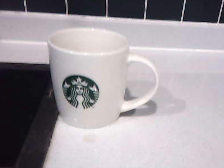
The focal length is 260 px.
Edge to edge, the mug at (x=89, y=77) spans 11.1cm.
The mug at (x=89, y=77) sits 25.6cm from the camera.
